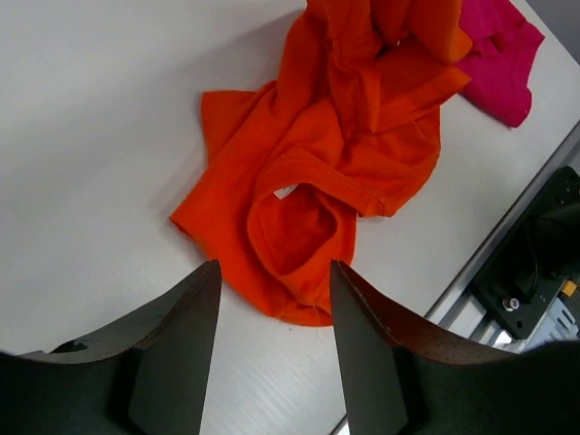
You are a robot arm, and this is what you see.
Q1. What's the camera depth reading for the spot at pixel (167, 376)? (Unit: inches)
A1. 3.2 inches

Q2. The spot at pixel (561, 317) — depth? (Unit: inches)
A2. 15.5 inches

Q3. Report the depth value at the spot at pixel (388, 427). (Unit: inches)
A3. 2.9 inches

